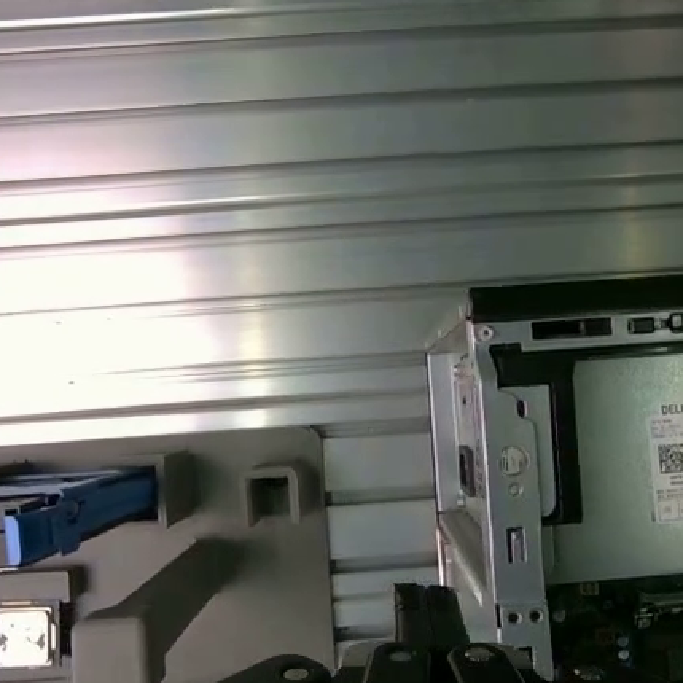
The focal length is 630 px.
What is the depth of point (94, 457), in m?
0.365
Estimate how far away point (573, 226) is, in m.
0.381
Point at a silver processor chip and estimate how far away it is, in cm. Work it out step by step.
Location: (24, 626)
Opposite edges: (23, 605), (23, 667)
Span in the image = 667 − 605 = 62 px
Real span ≈ 3.4 cm
Depth = focal length × real span ÷ span in the image = 630 × 3.4 ÷ 62 = 34.5 cm
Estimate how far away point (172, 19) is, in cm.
38.2
